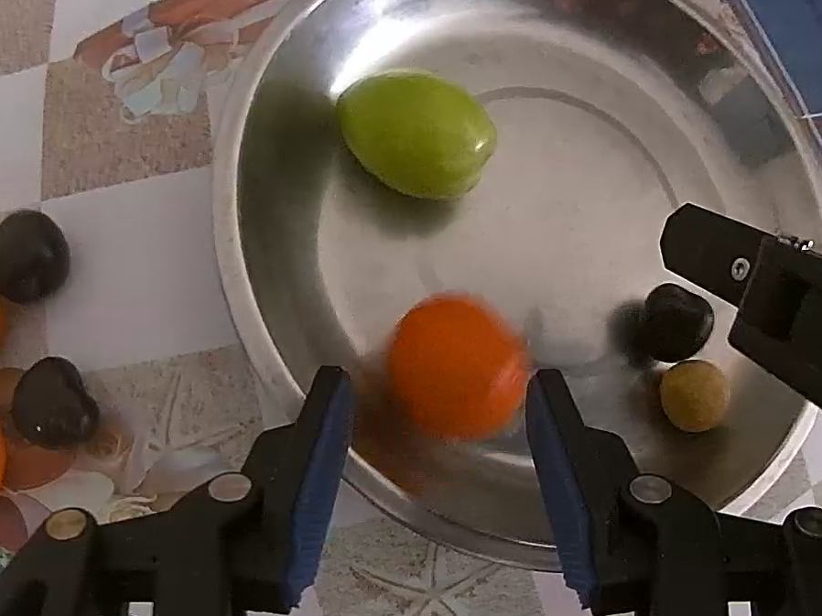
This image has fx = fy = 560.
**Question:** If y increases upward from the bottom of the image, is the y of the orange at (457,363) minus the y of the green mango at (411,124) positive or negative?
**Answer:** negative

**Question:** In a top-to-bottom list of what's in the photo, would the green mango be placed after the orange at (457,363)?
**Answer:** no

